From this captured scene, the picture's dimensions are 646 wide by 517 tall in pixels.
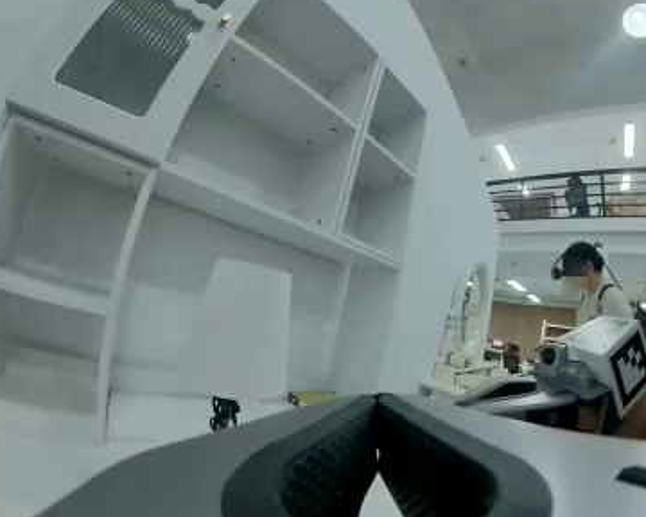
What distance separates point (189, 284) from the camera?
2.350 ft

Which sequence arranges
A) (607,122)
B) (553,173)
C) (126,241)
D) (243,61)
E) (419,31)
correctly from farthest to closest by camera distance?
1. (553,173)
2. (607,122)
3. (419,31)
4. (243,61)
5. (126,241)

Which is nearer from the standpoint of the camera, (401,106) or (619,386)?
(619,386)

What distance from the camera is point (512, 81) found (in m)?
2.927

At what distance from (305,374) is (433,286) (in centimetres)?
94.9

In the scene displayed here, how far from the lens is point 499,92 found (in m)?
3.194

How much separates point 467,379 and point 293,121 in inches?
63.80

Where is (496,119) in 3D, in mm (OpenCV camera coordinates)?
(2780, -2398, 3649)

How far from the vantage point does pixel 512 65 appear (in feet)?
8.895

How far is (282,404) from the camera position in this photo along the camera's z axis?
792 mm

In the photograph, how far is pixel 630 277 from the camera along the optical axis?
8.060 ft

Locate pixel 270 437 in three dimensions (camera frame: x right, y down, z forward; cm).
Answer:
(-1.8, 5.4, 7.4)

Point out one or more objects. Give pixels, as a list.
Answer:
- lamp (246,327)

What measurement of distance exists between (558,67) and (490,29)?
1083mm

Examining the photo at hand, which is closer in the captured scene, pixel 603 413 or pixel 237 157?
pixel 603 413

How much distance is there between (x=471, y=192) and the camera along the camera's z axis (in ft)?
6.234

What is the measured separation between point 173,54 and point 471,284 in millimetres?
2173

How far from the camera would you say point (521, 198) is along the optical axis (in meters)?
4.022
